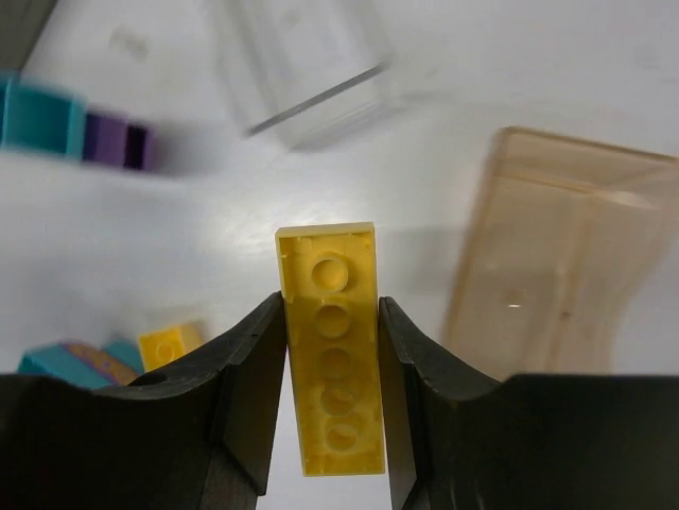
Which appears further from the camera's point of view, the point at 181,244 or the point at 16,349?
the point at 16,349

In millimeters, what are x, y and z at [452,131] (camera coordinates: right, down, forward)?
(61, -71, 246)

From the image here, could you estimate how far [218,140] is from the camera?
0.875 ft

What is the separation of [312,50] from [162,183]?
0.129 metres

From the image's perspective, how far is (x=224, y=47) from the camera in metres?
0.263

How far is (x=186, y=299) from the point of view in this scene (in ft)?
0.906

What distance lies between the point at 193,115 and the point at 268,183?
67 mm

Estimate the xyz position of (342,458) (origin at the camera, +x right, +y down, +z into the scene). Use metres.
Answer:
(-0.002, 0.072, 0.145)

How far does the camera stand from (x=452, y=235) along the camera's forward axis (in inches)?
9.80

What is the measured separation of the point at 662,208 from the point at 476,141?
109 mm

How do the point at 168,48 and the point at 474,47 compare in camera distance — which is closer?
the point at 474,47

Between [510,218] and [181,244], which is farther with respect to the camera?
[181,244]

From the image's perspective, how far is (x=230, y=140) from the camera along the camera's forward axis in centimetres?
26.6

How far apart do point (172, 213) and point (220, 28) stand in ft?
0.400

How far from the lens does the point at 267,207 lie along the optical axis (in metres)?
0.265

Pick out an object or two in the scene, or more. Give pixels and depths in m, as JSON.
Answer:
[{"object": "long yellow brick", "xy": [331, 351], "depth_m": 0.135}, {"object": "amber-tan bin", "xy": [552, 266], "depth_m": 0.239}]

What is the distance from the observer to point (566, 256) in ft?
0.781

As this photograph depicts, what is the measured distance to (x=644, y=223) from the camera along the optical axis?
232 millimetres
